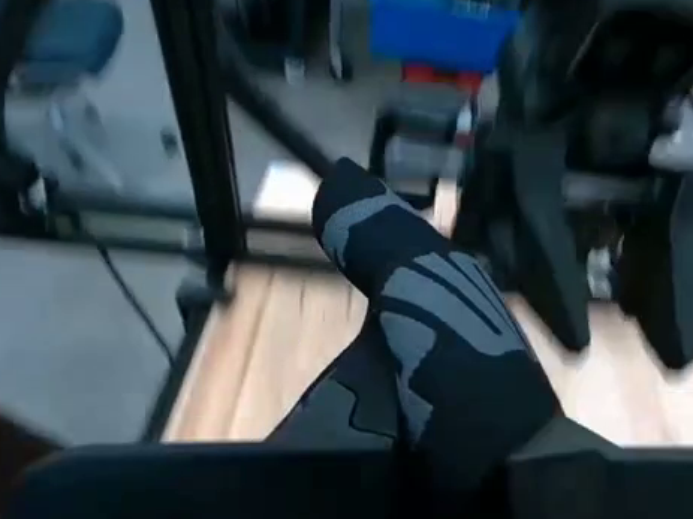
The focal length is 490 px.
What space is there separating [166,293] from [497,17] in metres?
1.424

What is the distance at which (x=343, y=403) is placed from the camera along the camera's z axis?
2.66 inches

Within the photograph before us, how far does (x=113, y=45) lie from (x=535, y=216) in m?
1.765

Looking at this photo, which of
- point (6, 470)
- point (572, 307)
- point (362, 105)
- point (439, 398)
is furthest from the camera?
point (362, 105)

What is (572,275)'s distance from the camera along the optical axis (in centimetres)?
15.1

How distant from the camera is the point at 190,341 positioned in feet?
1.581

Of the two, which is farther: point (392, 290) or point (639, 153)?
point (639, 153)

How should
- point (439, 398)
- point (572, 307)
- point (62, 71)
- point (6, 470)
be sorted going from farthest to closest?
point (62, 71), point (6, 470), point (572, 307), point (439, 398)

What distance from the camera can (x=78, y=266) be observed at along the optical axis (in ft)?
4.897

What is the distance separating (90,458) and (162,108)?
231.0 centimetres

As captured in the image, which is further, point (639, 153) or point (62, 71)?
point (62, 71)

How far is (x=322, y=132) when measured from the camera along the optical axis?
2.084m

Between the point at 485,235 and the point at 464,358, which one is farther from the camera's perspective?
the point at 485,235

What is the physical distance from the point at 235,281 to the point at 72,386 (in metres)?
0.939

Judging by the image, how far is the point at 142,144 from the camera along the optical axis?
6.278ft

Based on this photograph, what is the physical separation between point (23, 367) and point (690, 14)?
1492 mm

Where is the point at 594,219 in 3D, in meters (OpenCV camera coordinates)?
(0.105, -0.017, 0.201)

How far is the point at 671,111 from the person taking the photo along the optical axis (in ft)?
0.608

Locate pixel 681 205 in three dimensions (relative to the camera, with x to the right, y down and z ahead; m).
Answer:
(0.120, -0.019, 0.168)

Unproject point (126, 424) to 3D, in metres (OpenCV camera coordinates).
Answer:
(-0.523, 0.392, 1.167)

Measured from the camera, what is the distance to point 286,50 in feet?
8.092

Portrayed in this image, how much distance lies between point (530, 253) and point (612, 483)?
137mm

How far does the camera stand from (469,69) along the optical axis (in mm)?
1820
